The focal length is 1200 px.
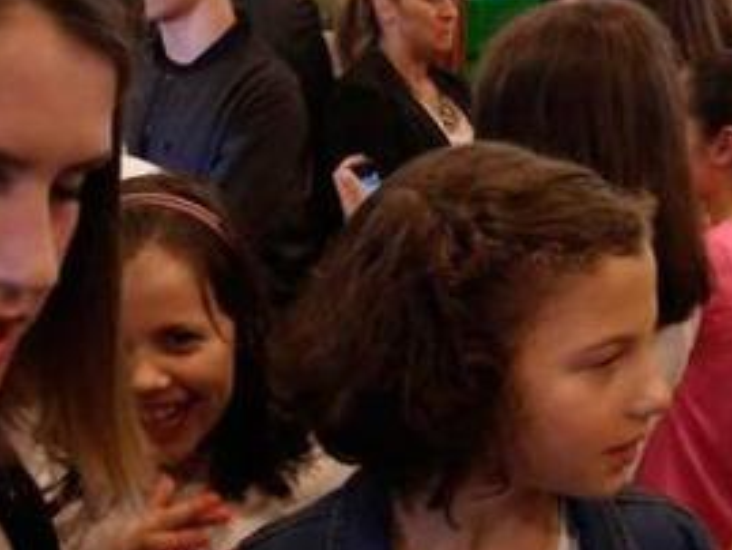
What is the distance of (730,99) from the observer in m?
2.09

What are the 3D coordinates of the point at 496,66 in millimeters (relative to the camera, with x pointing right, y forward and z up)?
(223, 1987, 348)

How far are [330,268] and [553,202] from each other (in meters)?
0.24

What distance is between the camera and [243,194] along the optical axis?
7.97ft

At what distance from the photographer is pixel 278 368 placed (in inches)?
49.9

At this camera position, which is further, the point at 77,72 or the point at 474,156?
the point at 474,156

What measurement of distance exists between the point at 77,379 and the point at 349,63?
2.26 m

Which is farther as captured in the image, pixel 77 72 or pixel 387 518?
pixel 387 518

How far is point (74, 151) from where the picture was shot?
88 centimetres

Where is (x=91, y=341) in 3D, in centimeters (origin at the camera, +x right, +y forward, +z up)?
(-23, 109, -6)

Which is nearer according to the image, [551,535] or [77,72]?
[77,72]

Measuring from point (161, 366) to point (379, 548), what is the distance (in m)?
0.42

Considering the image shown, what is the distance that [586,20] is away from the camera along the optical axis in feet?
6.19

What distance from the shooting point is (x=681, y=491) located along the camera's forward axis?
1.87 m

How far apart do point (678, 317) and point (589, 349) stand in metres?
0.60

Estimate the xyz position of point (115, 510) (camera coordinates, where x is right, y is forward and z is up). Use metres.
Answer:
(-0.25, 1.27, -0.24)

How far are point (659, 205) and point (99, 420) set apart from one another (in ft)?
3.16

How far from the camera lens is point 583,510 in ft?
3.92

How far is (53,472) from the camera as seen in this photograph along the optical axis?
1286 mm

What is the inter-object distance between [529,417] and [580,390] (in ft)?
0.18

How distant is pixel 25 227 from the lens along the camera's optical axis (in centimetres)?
84
